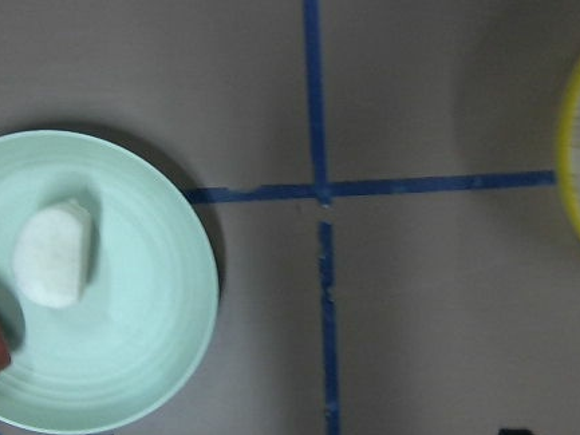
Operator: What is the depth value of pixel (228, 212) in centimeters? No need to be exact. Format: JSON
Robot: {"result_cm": 42}
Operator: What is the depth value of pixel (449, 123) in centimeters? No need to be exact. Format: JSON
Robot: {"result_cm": 42}
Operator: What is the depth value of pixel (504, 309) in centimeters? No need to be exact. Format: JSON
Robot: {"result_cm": 45}
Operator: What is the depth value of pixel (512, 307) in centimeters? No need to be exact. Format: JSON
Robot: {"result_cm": 45}
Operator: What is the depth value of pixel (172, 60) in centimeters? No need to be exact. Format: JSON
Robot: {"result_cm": 40}
